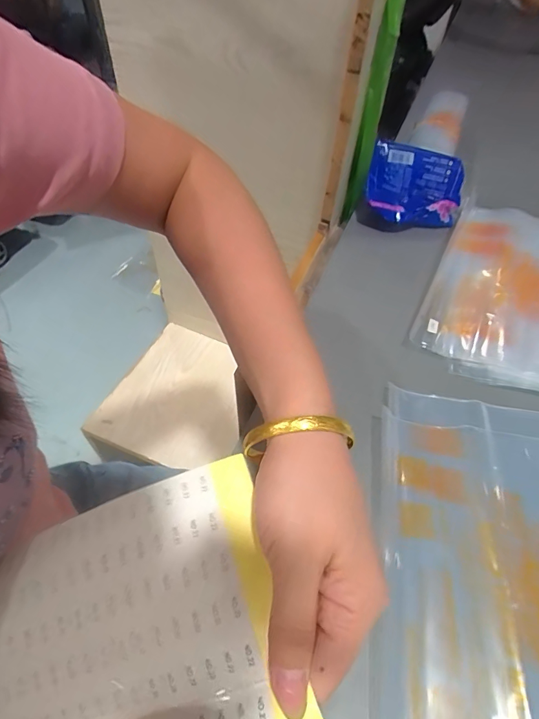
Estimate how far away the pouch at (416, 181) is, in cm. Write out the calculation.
Edge pixels: (366, 179), (460, 204)
Actual size ≈ 13.3 cm
Size in pixels = sqrt((460 - 366)^2 + (204 - 179)^2) = 97 px
Focal length ≈ 400 px
Depth = focal length * actual size / size in pixels = 400 * 13.3 / 97 = 54.8 cm
